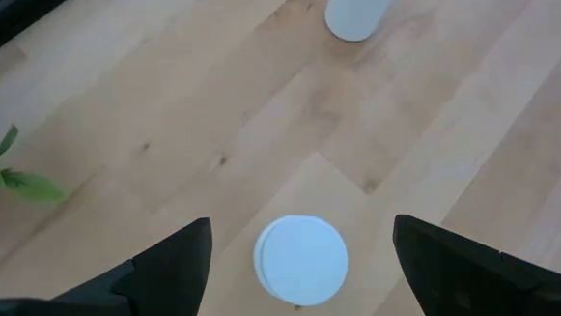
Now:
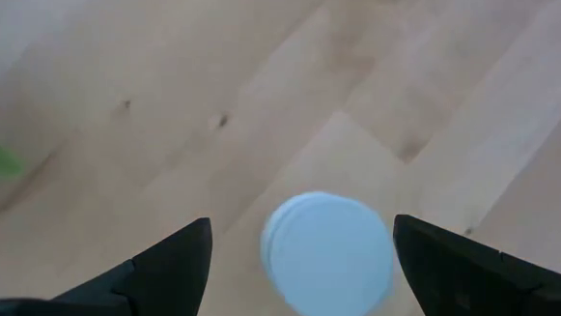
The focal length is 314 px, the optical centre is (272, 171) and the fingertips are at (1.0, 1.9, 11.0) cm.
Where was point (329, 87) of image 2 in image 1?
[308, 134]
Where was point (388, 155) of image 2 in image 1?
[354, 187]
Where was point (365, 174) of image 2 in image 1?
[336, 203]
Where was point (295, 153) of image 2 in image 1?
[281, 185]
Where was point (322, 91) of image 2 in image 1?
[302, 137]
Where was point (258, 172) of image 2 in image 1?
[250, 200]
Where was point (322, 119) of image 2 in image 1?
[302, 159]
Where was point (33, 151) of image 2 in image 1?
[68, 182]
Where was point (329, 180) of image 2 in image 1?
[308, 206]
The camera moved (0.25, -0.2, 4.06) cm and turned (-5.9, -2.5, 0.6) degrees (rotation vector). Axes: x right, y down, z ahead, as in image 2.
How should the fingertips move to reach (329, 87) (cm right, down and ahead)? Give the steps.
Same point in image 1: (308, 134)
Lens distortion: small
Corrected for the turn = (308, 134) rotated by (5.9, 2.5, -0.6) degrees = (322, 100)
Parallax in y = 100 - 87 = 13 px
Pixels from centre = 100 - 171 = -71 px
Depth = (focal length * move down - pixels from centre * move ahead) / parallax = (314 * (-0.2) - (-71) * 4.06) / 13 = (-62.8 - (-288.26)) / 13 = 225.46 / 13 = 17.3 cm
Right of the camera = (x - centre x) * depth / focal length = (329 - 272) * 17.3 / 314 = 3.1 cm
Down from the camera = (y - centre y) * depth / focal length = (87 - 171) * 17.3 / 314 = -4.6 cm
Offset = (right, down, depth) - fingertips = (3.1, -4.6, 17.3) - (1.0, 1.9, 11.0) = (2.1, -6.5, 6.3) cm
Between the fingers? no
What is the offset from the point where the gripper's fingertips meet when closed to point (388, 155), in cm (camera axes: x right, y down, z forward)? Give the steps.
Same point in image 1: (354, 187)
Lens distortion: small
Corrected for the turn = (354, 187) rotated by (5.9, 2.5, -0.6) degrees = (369, 154)
Parallax in x = 369 - 388 = -19 px
Pixels from centre = 369 - 272 = 97 px
Depth = (focal length * move right - pixels from centre * move ahead) / parallax = (314 * 0.25 - 97 * 4.06) / (-19) = (78.5 - 393.82) / (-19) = -315.32 / (-19) = 16.6 cm
Right of the camera = (x - centre x) * depth / focal length = (388 - 272) * 16.6 / 314 = 6.1 cm
Down from the camera = (y - centre y) * depth / focal length = (155 - 171) * 16.6 / 314 = -0.8 cm
Offset = (right, down, depth) - fingertips = (6.1, -0.8, 16.6) - (1.0, 1.9, 11.0) = (5.1, -2.7, 5.6) cm
Between the fingers? no
